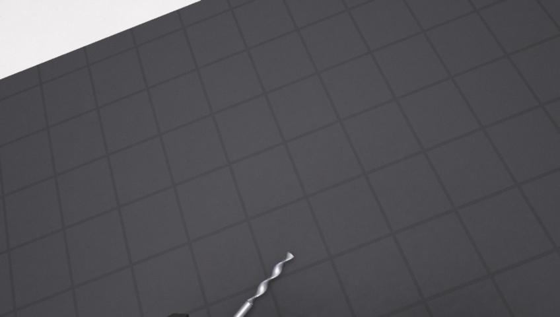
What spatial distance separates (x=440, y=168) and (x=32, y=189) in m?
0.229

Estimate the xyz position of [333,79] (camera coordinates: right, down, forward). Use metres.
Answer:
(0.031, -0.045, 0.213)

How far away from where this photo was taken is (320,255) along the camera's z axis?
184 millimetres

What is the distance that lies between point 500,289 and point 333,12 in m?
0.174

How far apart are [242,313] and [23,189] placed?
0.149 meters

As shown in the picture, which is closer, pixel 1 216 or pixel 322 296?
pixel 322 296

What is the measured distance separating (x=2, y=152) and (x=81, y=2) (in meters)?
0.113

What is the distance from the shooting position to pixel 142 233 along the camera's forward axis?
0.653 ft

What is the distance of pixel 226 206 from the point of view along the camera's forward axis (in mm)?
198

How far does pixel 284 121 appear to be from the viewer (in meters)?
0.209

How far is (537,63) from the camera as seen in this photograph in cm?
20.0

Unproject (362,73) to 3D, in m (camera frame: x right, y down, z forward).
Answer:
(0.048, -0.049, 0.212)

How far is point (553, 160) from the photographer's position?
18.4cm

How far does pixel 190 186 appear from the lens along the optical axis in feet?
0.669

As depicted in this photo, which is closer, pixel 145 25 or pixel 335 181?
pixel 335 181

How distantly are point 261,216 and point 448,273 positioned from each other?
0.310 ft

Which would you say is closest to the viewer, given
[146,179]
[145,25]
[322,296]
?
[322,296]

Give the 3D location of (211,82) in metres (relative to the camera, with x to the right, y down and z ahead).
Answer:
(-0.041, -0.046, 0.222)

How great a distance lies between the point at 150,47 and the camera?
0.775ft

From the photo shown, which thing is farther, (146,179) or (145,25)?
(145,25)

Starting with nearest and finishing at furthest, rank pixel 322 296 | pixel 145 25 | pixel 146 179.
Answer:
pixel 322 296
pixel 146 179
pixel 145 25

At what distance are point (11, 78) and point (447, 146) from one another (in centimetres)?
27.2

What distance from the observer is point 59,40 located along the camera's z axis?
249 millimetres
